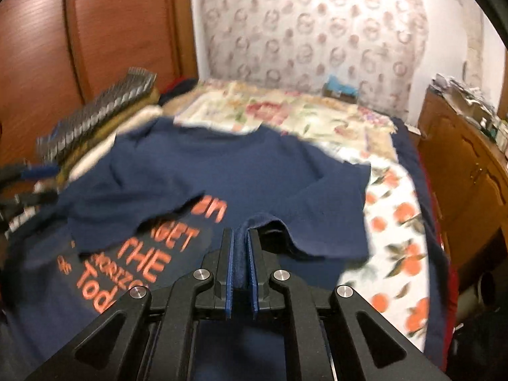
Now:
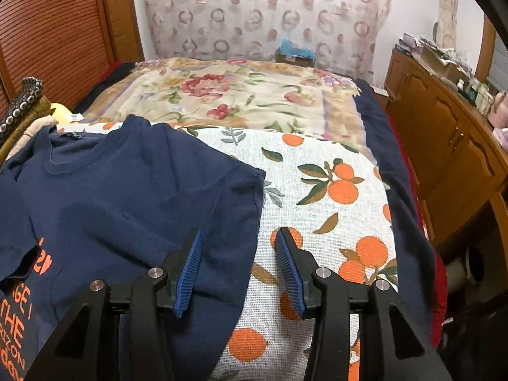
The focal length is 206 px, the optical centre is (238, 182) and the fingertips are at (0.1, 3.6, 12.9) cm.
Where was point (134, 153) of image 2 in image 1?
[278, 149]
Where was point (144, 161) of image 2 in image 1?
[288, 155]
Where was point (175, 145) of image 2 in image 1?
[308, 149]
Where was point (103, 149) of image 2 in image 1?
[248, 142]
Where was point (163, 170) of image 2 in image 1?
[303, 161]
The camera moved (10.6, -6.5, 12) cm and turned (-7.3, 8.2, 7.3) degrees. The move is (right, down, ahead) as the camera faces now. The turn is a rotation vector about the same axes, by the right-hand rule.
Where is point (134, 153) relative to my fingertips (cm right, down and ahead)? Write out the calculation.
Same point in image 1: (278, 149)
Lens distortion: too large to triangulate
Estimated depth ~ 17.6 cm
Right of the camera ~ -9.8 cm
Down from the camera ~ -2.7 cm
Offset = (right, down, depth) - fingertips = (-9.8, -2.7, 17.6) - (0.1, 3.6, 12.9) = (-9.9, -6.3, 4.7) cm
Between the fingers? no
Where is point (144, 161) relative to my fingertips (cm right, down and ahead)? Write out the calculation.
Same point in image 1: (288, 155)
Lens distortion: too large to triangulate
Estimated depth ~ 17.0 cm
Right of the camera ~ -8.3 cm
Down from the camera ~ -1.9 cm
Offset = (right, down, depth) - fingertips = (-8.3, -1.9, 17.0) - (0.1, 3.6, 12.9) = (-8.4, -5.5, 4.1) cm
Between the fingers? no
